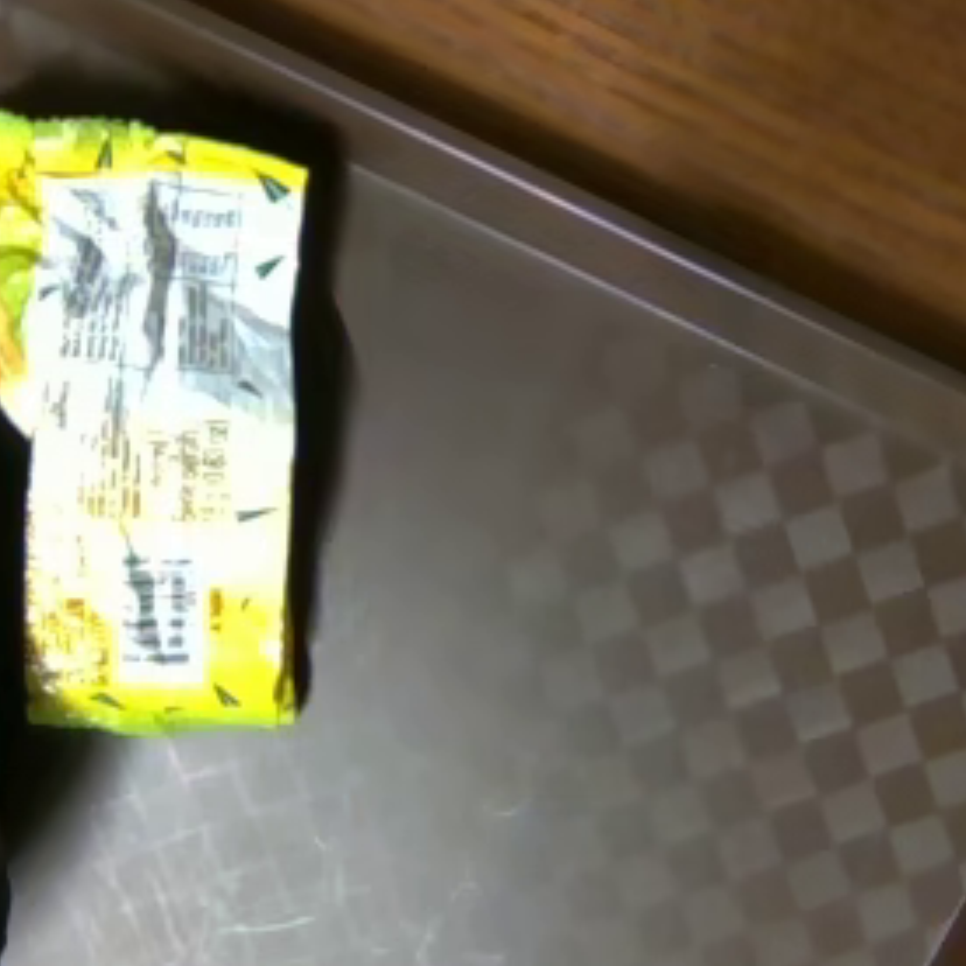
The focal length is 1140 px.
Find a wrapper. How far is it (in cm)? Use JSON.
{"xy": [138, 418], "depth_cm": 22.4}
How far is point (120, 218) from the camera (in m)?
0.220
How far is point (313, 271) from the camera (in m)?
0.250
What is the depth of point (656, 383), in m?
0.250
